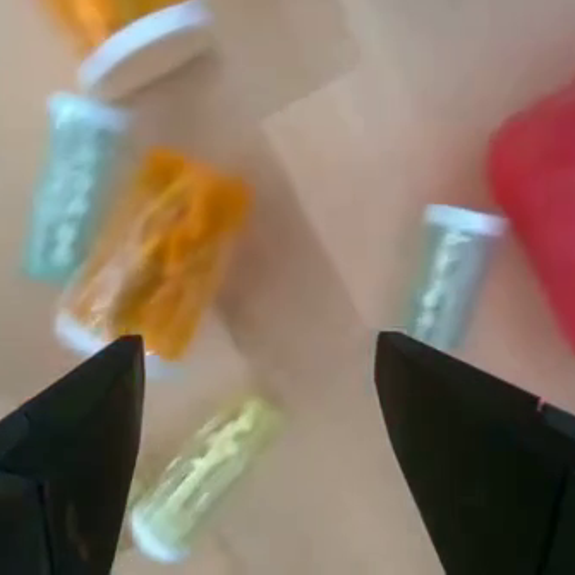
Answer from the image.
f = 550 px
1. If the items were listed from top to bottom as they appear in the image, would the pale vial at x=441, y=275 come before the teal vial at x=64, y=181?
no
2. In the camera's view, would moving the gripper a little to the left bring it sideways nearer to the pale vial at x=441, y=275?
no
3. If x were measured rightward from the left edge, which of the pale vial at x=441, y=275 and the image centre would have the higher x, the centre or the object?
the object
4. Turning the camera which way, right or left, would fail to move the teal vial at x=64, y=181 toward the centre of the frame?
right
